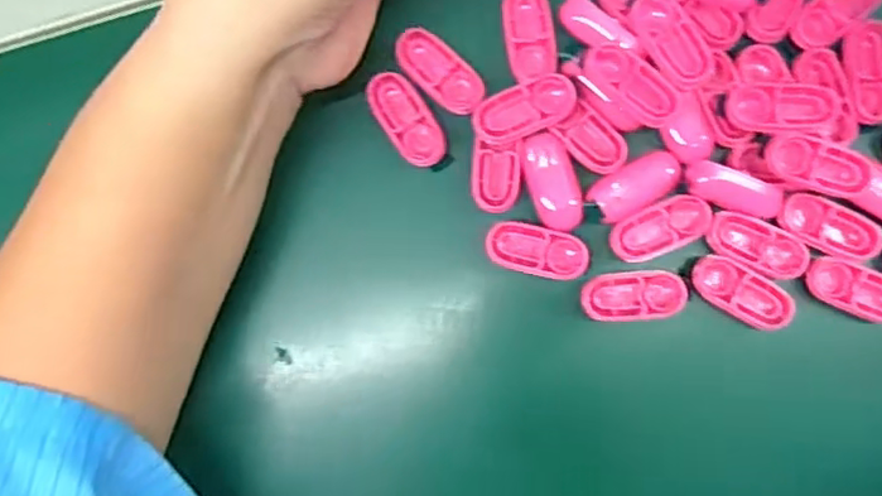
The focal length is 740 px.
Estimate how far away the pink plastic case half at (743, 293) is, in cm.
24.7
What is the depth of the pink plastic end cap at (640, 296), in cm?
24.8
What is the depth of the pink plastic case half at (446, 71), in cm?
25.1
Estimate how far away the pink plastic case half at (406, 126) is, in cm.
24.9
